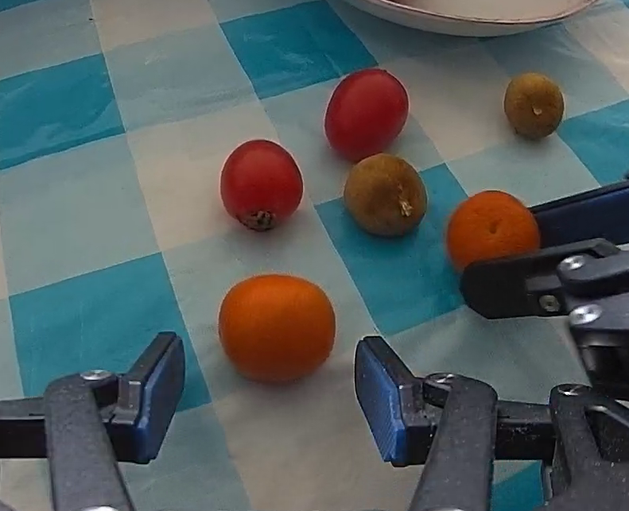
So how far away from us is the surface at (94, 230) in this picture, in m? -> 0.196
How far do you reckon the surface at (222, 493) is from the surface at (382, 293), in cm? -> 8.1
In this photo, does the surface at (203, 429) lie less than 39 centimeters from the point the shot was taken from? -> Yep
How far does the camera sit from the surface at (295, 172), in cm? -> 19.4
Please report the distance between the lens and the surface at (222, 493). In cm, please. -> 15.5
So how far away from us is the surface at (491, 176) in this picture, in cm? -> 21.8
